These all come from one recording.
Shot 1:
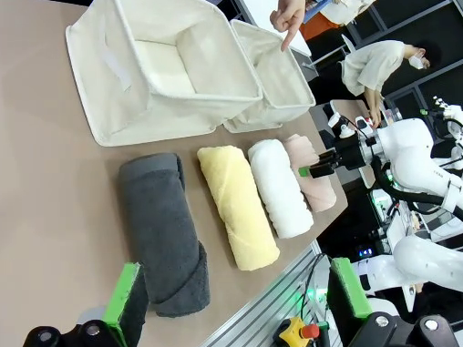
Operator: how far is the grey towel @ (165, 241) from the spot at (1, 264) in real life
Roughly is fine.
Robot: About 19 centimetres.
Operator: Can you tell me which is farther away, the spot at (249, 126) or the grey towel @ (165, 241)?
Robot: The spot at (249, 126).
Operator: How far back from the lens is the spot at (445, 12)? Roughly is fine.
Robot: About 326 centimetres.
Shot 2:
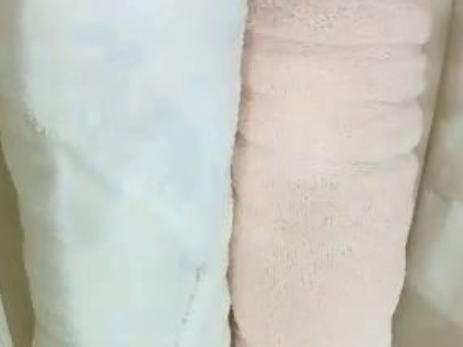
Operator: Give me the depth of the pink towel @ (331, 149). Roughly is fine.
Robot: About 20 centimetres.
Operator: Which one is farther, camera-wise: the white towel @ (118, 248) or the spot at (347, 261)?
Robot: The spot at (347, 261).
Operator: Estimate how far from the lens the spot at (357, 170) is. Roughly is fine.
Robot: About 20 centimetres.
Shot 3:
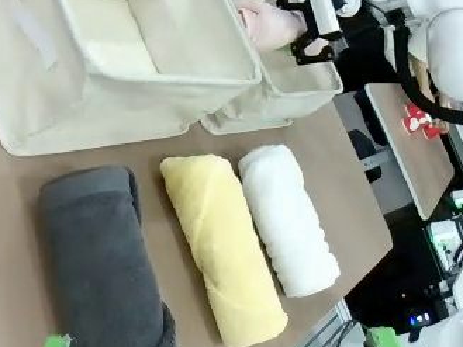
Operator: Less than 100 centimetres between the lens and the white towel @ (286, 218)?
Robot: Yes.
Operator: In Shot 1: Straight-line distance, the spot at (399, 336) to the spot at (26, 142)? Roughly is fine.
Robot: About 41 centimetres.
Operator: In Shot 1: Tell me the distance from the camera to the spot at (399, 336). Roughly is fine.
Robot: About 9 centimetres.
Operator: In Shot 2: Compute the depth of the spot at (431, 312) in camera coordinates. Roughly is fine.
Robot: About 29 centimetres.
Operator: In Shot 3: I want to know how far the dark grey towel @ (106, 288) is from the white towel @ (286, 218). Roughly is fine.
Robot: About 33 centimetres.
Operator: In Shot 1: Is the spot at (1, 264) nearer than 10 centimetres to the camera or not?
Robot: No.
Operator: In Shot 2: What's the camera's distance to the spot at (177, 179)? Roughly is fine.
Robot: About 17 centimetres.
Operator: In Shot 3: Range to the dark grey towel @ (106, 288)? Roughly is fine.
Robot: About 38 centimetres.
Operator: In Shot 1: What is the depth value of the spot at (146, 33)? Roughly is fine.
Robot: About 56 centimetres.
